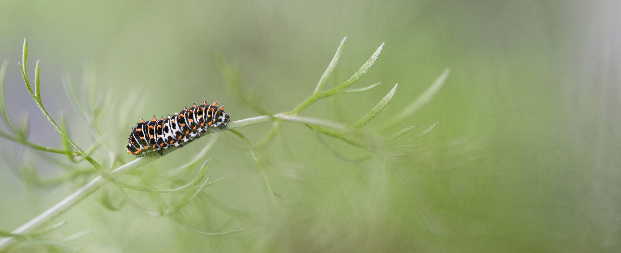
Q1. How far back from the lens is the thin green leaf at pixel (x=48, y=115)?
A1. Approximately 53 mm.

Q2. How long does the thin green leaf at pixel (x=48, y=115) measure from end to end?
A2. Approximately 21 mm.

